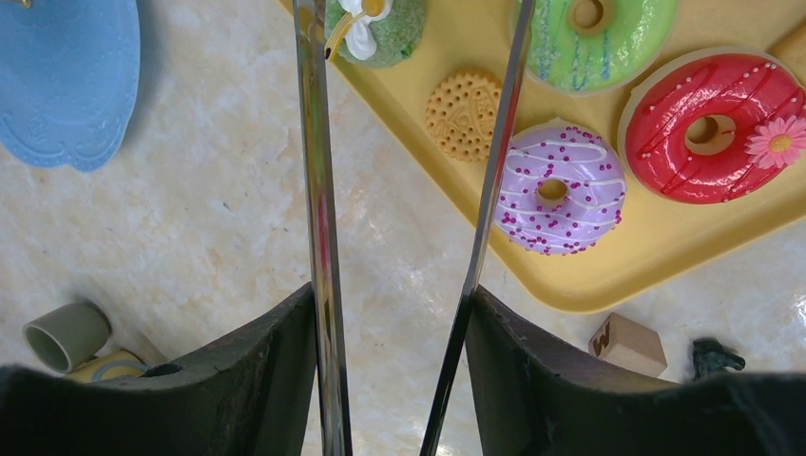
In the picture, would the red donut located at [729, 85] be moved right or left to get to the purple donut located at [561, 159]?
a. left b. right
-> a
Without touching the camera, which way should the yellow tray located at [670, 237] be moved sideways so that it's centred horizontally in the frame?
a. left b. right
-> a
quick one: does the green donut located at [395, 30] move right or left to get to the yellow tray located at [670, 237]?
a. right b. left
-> a
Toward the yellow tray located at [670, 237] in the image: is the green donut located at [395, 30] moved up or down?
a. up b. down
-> b
